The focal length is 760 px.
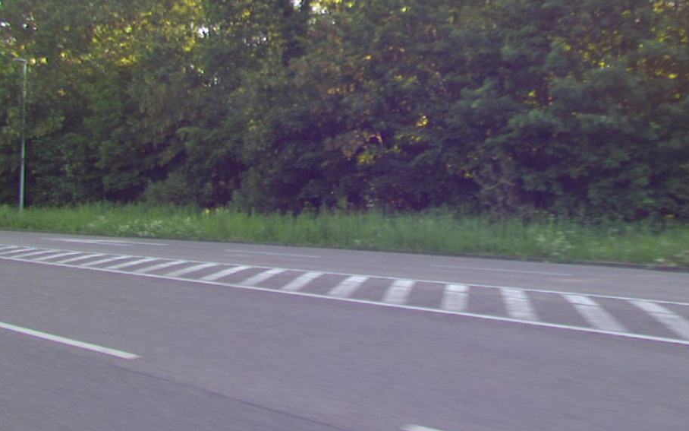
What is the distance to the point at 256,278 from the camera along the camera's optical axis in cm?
1228

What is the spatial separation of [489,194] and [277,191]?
10512 mm

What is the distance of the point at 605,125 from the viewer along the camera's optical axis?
20777 mm

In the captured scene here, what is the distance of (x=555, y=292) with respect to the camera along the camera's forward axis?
10689 mm

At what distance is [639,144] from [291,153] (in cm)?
1274

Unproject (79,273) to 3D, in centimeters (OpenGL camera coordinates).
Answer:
(-461, -96, -1353)

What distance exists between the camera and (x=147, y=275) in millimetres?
12940

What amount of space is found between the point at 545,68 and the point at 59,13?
30075 mm

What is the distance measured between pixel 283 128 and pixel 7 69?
22.0 meters

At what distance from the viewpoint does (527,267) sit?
17.0 meters

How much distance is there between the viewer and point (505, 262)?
59.7 feet

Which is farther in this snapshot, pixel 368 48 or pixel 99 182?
pixel 99 182

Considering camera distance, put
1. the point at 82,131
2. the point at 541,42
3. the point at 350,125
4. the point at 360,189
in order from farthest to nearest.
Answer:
the point at 82,131
the point at 360,189
the point at 350,125
the point at 541,42

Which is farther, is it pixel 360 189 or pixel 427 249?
pixel 360 189

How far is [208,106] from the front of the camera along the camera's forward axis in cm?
3729

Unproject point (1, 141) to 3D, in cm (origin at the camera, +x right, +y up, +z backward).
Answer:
(-1827, 390, -4105)

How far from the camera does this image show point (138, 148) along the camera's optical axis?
3856cm

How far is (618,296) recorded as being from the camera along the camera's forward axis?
10288 millimetres

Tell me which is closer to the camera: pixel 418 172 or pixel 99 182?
pixel 418 172

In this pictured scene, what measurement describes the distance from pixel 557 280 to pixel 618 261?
14.4 feet

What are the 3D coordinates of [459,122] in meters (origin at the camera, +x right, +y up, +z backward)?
(3.77, 2.97, -24.48)

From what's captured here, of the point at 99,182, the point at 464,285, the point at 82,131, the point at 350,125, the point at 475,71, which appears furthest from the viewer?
the point at 82,131

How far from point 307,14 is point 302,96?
7.17 metres
